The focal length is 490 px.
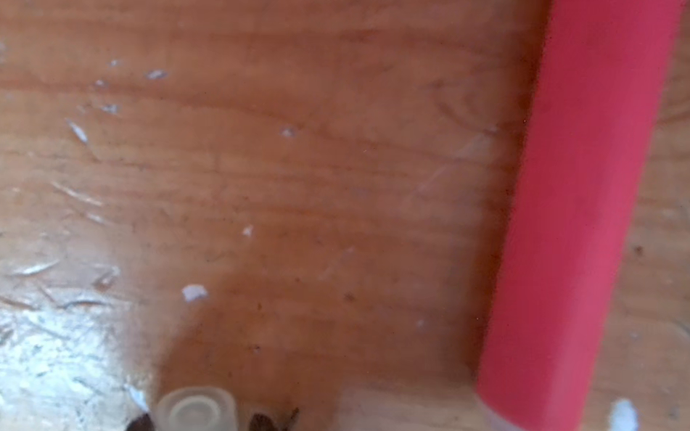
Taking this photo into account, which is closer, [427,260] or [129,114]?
[129,114]

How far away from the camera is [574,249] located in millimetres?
91

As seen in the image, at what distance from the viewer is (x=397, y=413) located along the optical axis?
0.359 ft

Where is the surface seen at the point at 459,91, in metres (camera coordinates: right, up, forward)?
(0.018, 0.021, 0.093)

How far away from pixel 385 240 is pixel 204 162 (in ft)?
0.119

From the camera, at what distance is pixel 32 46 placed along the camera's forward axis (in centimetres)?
7.3

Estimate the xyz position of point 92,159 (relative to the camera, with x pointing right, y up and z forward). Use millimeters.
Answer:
(-46, 9, 82)

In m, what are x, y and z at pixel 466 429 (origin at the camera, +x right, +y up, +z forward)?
(0.022, -0.039, 0.113)

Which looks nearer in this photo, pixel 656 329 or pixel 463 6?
pixel 463 6

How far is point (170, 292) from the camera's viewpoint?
9.2cm

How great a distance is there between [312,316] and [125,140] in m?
0.048

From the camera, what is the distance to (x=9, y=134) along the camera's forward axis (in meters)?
0.077

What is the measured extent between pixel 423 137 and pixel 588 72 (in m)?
0.024

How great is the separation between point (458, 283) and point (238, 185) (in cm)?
4.5

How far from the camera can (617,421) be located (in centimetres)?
11.9

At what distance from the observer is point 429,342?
10.6cm

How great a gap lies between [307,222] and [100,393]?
55 millimetres

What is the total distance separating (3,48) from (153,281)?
5.0 cm

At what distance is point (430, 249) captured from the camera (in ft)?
0.329

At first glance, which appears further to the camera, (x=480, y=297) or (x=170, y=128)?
(x=480, y=297)

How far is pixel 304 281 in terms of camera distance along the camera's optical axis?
0.097 metres
